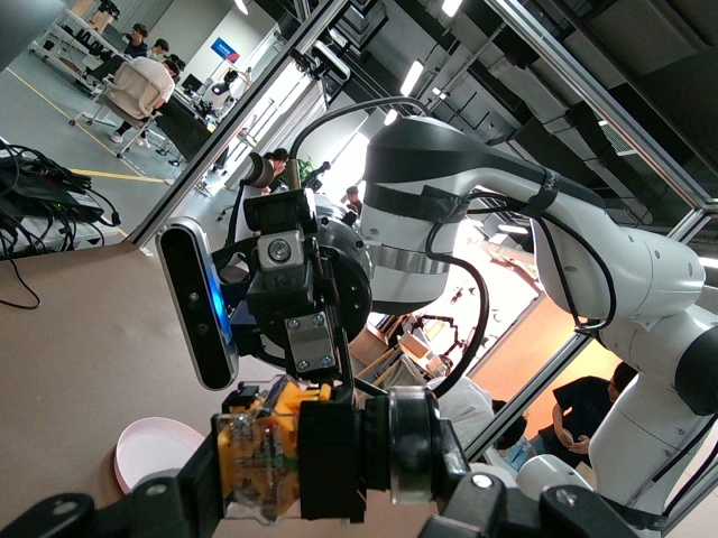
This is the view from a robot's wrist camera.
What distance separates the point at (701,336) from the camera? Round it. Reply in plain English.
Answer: I'd estimate 0.47 metres.
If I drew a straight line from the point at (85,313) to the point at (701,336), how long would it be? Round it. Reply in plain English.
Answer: Just about 0.99 metres.
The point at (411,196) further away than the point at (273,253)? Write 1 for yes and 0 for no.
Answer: 1
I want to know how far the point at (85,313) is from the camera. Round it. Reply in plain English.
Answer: It's about 0.85 metres away.
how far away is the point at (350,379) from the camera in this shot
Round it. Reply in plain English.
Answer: That's 0.23 metres.
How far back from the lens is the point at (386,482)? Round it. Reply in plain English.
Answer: It's 0.12 metres away.
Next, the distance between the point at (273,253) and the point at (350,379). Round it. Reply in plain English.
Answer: Around 0.08 metres, point to point.
